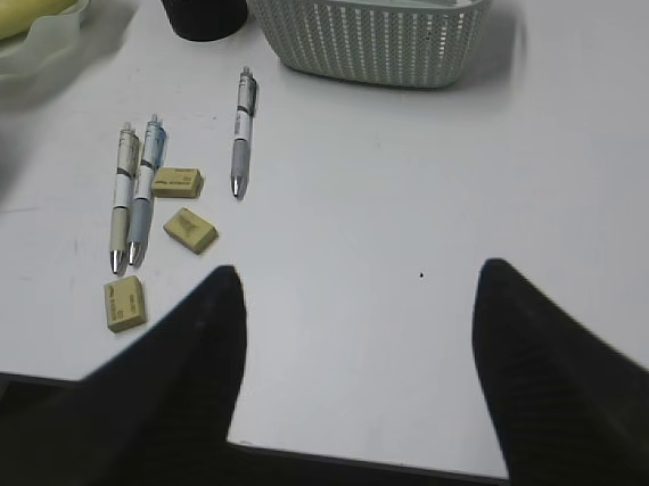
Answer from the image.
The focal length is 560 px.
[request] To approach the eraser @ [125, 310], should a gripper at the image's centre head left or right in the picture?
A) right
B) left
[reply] B)
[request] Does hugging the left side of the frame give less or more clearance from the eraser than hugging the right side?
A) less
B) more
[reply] A)
